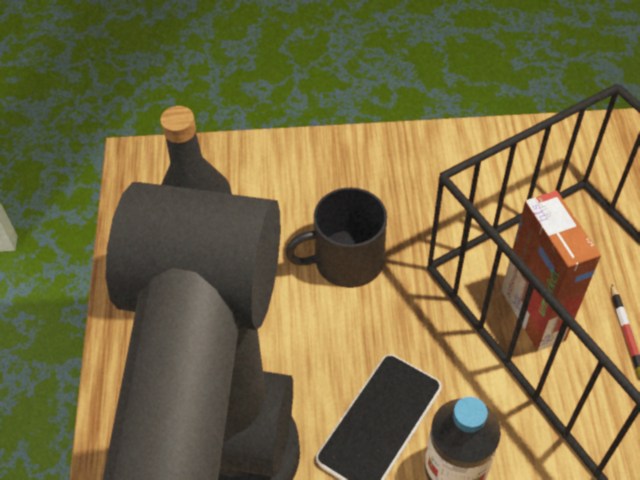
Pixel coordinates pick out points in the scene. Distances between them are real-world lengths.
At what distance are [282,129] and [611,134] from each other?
1.431ft

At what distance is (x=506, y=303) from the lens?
106.0cm

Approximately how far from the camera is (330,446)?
0.956m

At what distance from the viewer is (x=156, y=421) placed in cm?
57.6

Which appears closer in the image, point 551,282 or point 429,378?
point 551,282

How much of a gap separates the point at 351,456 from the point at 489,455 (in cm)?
15.9

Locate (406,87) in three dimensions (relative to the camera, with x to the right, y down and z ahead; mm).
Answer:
(231, -407, 2434)

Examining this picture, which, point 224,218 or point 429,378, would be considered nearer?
point 224,218

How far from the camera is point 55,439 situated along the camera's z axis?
6.179 ft

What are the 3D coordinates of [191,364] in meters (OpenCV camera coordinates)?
(-0.084, 0.082, 0.597)

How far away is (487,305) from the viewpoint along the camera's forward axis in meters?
0.987

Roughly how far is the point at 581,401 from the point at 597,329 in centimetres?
17.0

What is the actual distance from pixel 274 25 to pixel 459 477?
1.914 m

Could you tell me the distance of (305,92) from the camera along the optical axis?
243.2cm

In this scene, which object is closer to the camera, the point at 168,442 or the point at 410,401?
the point at 168,442

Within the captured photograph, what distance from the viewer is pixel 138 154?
120.4 cm

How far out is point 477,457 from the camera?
851 millimetres
